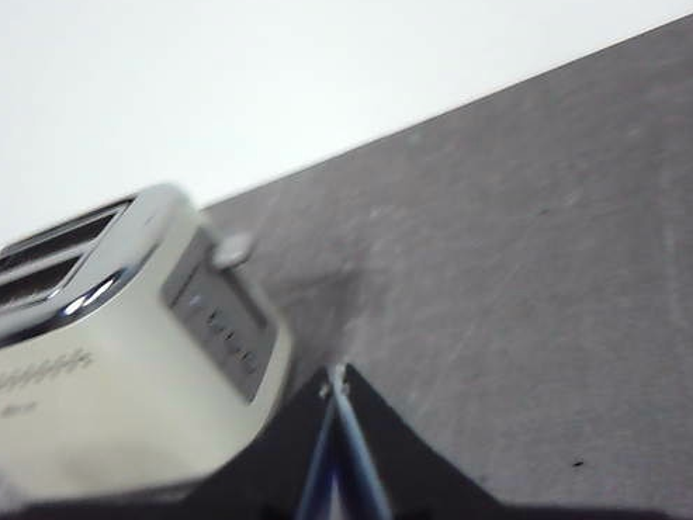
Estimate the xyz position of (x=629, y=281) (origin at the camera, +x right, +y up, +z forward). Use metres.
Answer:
(0.186, -0.014, 0.424)

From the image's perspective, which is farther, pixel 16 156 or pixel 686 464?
pixel 16 156

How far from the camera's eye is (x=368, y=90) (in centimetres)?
76.4

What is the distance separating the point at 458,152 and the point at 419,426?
35.5 cm

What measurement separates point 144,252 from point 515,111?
457 millimetres

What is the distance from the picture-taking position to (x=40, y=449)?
1.446 feet

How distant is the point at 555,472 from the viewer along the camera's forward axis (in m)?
0.343

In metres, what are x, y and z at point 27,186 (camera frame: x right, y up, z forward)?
(-0.462, 0.107, 0.915)

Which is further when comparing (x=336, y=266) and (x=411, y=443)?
(x=336, y=266)

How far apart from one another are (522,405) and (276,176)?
1.799 ft

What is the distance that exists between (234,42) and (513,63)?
12.86 inches

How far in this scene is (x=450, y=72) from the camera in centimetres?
74.0

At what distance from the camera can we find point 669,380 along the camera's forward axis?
354 mm

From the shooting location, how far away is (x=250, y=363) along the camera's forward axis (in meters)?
0.444

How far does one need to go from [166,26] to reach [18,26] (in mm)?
190

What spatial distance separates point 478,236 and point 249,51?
15.34 inches

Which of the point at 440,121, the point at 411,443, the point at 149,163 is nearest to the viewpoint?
the point at 411,443

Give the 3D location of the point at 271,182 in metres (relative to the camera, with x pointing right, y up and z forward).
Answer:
(-0.101, 0.106, 0.858)

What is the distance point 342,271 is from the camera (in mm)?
599

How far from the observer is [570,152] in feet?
1.891

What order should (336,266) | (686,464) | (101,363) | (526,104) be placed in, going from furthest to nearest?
(526,104) → (336,266) → (101,363) → (686,464)

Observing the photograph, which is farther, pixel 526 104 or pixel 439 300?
pixel 526 104

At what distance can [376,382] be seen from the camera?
46.0cm
